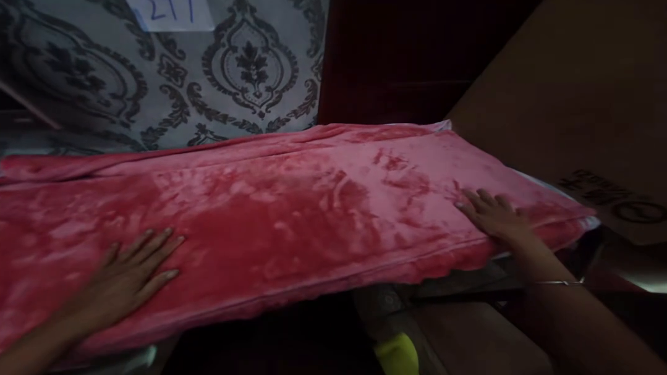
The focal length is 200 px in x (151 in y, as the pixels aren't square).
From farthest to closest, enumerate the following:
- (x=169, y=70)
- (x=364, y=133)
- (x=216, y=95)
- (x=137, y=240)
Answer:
1. (x=364, y=133)
2. (x=216, y=95)
3. (x=169, y=70)
4. (x=137, y=240)

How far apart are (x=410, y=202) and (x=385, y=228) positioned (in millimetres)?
106

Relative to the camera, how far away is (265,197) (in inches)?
15.03

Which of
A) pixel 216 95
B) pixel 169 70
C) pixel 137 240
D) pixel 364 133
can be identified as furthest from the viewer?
pixel 364 133

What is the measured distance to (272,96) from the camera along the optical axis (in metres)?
0.523

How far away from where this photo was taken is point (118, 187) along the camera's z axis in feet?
1.164

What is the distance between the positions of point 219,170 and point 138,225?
0.205m

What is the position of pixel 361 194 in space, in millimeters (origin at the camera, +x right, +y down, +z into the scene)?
(57, 20, 438)

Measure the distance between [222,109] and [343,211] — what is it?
481mm

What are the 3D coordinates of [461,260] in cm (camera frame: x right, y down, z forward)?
(22.0, 16.8, 38.8)

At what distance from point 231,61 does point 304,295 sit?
627 millimetres

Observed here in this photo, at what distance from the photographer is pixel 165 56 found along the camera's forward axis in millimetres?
366

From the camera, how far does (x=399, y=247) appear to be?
35.4cm

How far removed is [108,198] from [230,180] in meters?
0.238

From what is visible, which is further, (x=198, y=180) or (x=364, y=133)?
(x=364, y=133)

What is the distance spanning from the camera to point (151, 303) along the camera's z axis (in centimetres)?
23.1

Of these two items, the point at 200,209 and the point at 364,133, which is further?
the point at 364,133

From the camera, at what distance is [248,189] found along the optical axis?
39.0 cm

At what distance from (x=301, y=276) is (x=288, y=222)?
0.373ft

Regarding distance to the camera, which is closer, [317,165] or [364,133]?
[317,165]

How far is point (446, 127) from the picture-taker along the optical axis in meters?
0.765

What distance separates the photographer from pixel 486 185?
53.3 cm

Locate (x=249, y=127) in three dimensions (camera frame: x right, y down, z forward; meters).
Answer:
(-0.260, -0.244, 0.580)
